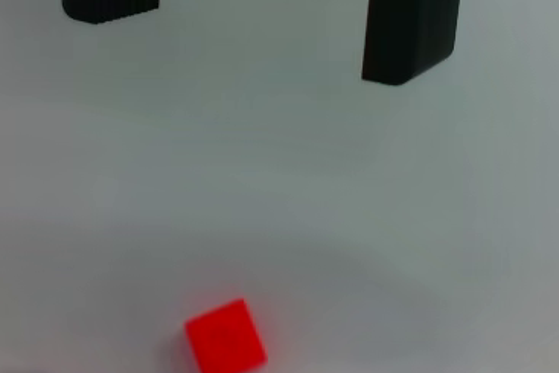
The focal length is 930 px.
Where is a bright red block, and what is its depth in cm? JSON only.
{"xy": [223, 337], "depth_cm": 21.9}
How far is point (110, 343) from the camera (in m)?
0.226
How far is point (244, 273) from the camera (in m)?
0.231
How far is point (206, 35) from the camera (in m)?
0.251
